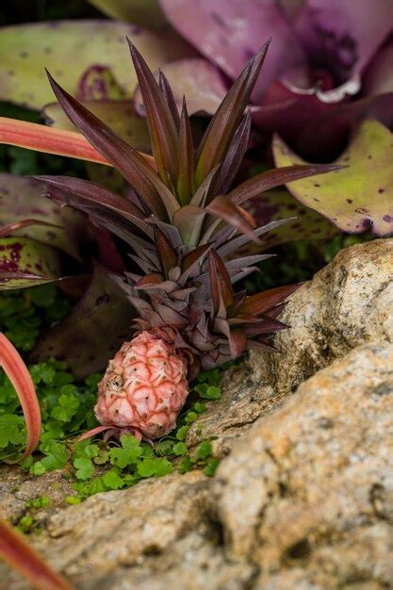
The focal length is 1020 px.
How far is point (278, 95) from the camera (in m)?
0.65
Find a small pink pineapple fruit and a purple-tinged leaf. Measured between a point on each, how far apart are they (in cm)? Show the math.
Small pink pineapple fruit: pixel (181, 248), depth ≈ 52.7 cm
Purple-tinged leaf: pixel (157, 121), depth ≈ 51.9 cm
Offset across the image ≈ 6.5 cm
Depth offset = 52.7 − 51.9 = 0.8 cm
Distance = √(offset across the image² + depth offset²) = √(6.5² + 0.8²) = 6.5 cm
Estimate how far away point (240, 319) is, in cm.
52.6
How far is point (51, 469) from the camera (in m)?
0.53
